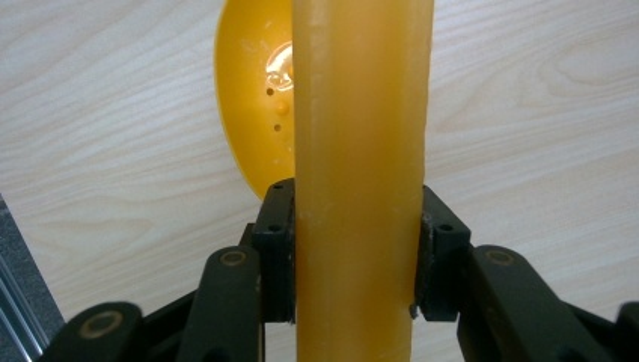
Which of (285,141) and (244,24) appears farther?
(285,141)

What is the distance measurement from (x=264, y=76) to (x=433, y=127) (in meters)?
0.12

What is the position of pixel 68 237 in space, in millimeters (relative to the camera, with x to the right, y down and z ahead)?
(-168, 39, 218)

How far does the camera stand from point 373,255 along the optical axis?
0.08 metres

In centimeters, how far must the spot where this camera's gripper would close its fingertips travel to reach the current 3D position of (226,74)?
9.0

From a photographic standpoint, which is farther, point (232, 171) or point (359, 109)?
point (232, 171)

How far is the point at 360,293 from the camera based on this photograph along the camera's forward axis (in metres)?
0.08

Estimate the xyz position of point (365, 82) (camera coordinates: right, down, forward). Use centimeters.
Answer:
(1.0, -2.1, 6.9)

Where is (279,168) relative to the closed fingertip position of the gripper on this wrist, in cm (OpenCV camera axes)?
(-3.2, -1.3, 6.9)

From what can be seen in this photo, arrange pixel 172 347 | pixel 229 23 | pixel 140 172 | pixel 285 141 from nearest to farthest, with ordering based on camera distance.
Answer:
pixel 172 347 < pixel 229 23 < pixel 285 141 < pixel 140 172

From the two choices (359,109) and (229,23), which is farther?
(229,23)

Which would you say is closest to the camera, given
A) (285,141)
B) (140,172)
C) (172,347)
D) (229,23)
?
(172,347)

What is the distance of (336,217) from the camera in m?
0.07

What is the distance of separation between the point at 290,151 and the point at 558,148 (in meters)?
0.19

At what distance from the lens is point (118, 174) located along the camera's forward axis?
0.697 feet

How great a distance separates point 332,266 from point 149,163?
17.9 centimetres

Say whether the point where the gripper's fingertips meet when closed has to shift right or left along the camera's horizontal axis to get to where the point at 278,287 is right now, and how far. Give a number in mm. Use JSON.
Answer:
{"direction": "left", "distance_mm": 20}

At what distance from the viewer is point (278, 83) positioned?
182 mm

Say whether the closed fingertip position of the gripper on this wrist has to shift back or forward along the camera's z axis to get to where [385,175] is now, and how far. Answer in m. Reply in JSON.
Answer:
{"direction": "back", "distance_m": 0.039}

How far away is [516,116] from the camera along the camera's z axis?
0.723ft

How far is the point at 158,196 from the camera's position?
21.6cm

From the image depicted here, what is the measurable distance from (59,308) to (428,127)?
0.28m

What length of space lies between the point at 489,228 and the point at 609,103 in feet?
0.39

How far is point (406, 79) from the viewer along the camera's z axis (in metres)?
0.07

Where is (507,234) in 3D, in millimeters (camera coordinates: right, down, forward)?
(136, 39, 234)

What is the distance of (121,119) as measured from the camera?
0.21 m

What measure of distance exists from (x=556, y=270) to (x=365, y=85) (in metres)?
0.26
